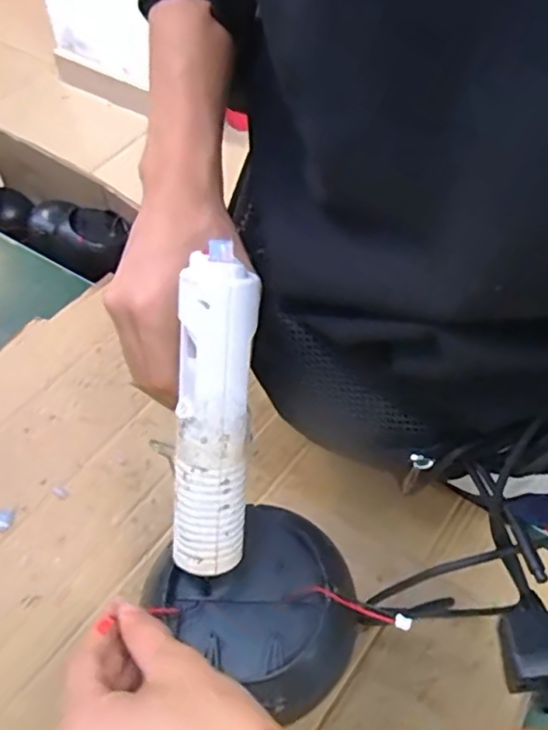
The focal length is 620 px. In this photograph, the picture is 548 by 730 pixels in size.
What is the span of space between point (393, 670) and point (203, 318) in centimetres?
28.2

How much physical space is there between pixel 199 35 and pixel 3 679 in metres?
0.409

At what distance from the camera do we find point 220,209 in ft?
1.163

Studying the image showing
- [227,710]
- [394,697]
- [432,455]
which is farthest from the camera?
[394,697]

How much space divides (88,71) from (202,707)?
2051 millimetres

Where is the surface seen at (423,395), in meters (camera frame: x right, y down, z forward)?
(0.081, 0.017, 0.327)

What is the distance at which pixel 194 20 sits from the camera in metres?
0.350

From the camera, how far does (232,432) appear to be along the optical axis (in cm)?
31.5

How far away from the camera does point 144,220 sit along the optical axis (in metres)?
0.358

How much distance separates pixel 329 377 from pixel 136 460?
0.213 metres

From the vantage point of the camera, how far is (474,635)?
41.7 cm

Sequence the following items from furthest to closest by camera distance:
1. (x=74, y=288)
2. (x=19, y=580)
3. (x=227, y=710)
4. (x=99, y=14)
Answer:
(x=99, y=14), (x=74, y=288), (x=19, y=580), (x=227, y=710)

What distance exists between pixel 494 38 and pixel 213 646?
0.325 meters

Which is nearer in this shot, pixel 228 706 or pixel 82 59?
pixel 228 706

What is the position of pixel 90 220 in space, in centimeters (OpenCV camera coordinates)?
(-28.9, -22.8, 102.3)

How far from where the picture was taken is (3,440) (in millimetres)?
516

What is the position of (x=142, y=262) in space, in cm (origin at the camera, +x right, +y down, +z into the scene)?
(-6.9, -5.4, 34.0)

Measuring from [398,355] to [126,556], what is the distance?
0.885ft

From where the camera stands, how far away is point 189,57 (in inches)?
13.81

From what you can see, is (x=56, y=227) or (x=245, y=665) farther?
(x=56, y=227)

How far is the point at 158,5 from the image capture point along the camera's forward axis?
14.18 inches

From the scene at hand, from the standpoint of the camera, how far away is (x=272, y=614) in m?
0.361
